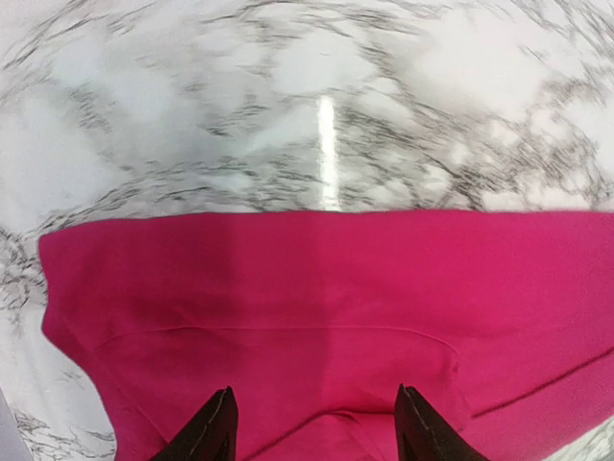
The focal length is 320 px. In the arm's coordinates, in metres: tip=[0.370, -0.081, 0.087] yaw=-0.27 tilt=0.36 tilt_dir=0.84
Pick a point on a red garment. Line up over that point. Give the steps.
Red garment: pixel (308, 311)
Where the gripper would land: (292, 322)
Error right in the image ≈ 0.008 m
Error up in the image ≈ 0.004 m
Image right, in the arm's axes = (cos(yaw), sin(yaw)) = (cos(-0.27), sin(-0.27)) = (0.964, -0.267)
Image up, in the arm's axes = (-sin(yaw), cos(yaw)) = (0.267, 0.964)
Move = error right × image right + error up × image up = 0.008 × (0.964, -0.267) + 0.004 × (0.267, 0.964) = (0.009, 0.002) m
Target = tip + move = (0.370, -0.081) + (0.009, 0.002) = (0.379, -0.079) m
Length of the move = √(0.009² + 0.002²) = 0.009 m
Lined up to begin with (within 0.02 m)? 0.009 < 0.02, so yes
